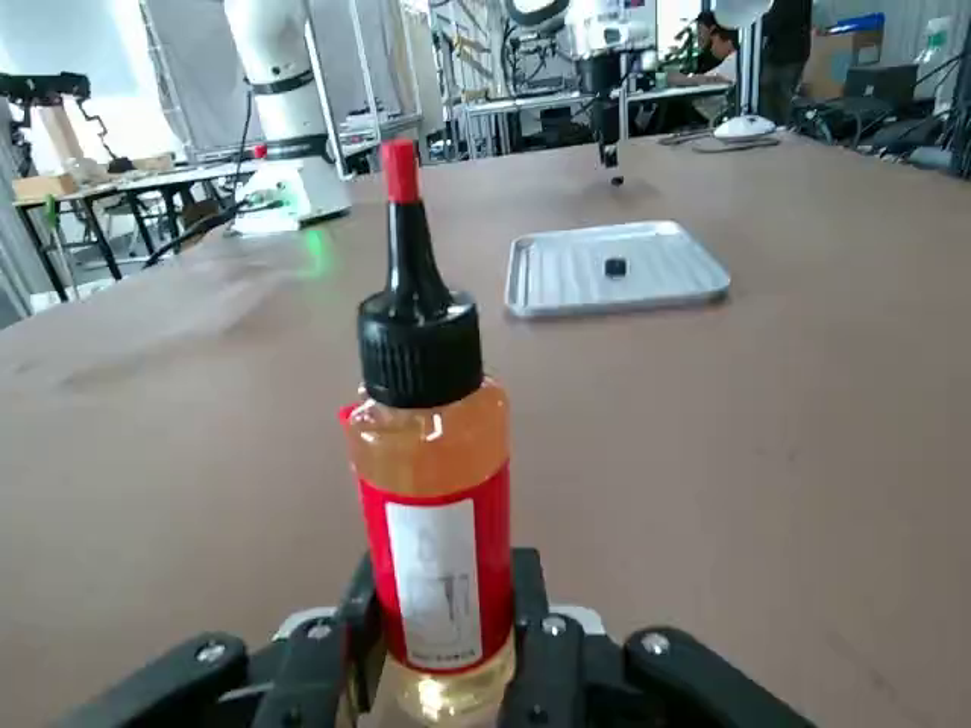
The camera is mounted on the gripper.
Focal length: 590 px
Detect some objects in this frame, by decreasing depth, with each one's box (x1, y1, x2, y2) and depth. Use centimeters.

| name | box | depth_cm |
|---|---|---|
| cardboard box | [12, 173, 77, 202] | 277.6 |
| silver metal tray | [505, 221, 730, 317] | 60.6 |
| small black cube | [604, 258, 628, 279] | 59.1 |

